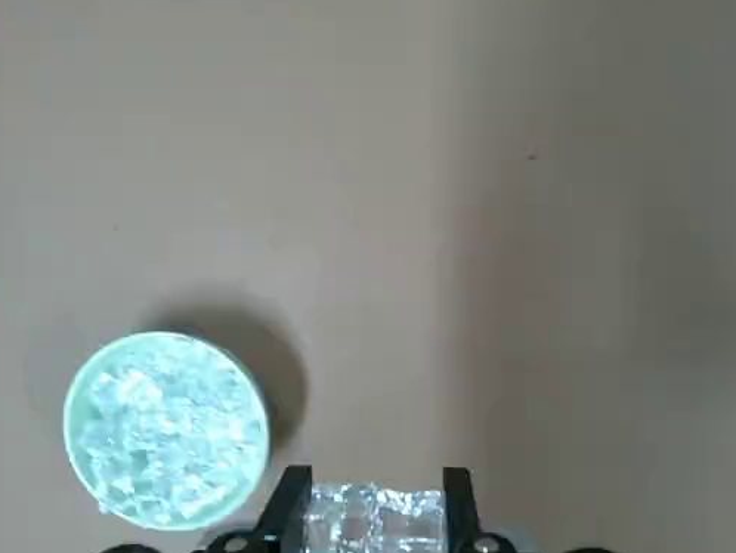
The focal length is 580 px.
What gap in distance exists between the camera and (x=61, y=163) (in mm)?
430

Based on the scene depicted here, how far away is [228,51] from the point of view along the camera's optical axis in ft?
1.361

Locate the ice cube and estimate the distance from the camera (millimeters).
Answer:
(377,534), 134 millimeters

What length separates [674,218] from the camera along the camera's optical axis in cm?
39.6

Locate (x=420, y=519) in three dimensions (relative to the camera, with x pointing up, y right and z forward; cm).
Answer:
(-5.9, 1.3, 13.5)

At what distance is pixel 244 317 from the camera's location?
0.426 m

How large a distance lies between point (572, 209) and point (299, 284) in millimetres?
203

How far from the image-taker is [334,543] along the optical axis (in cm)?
13.3

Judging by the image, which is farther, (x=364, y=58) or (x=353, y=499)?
(x=364, y=58)

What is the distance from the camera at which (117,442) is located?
0.398 m

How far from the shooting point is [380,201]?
16.25 inches

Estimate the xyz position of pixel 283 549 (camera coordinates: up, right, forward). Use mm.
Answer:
(-55, -17, 115)

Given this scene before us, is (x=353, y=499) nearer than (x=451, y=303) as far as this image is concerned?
Yes

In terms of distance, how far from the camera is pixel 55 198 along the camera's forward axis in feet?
1.417

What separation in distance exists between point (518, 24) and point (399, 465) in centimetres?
32.6

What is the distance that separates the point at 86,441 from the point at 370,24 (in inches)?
13.57

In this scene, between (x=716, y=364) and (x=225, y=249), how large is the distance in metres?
0.369
